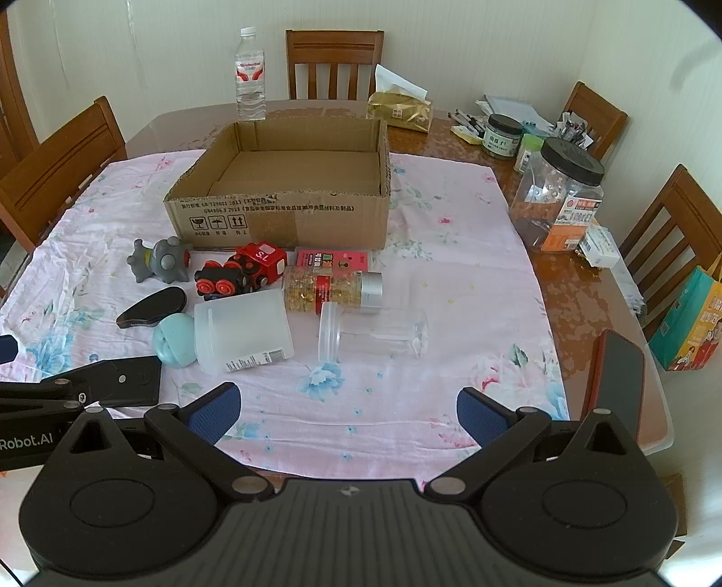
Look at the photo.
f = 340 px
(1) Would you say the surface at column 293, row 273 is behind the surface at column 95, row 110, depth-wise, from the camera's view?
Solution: No
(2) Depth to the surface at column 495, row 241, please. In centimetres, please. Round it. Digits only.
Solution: 41
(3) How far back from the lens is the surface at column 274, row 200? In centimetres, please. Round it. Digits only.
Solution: 32
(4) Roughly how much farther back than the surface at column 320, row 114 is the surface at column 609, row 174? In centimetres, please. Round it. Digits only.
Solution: 31
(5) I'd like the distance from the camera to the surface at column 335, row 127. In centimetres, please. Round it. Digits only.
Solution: 48
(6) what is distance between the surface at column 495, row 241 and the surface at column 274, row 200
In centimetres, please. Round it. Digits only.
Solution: 29
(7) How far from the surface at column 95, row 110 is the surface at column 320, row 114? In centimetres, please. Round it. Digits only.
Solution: 55
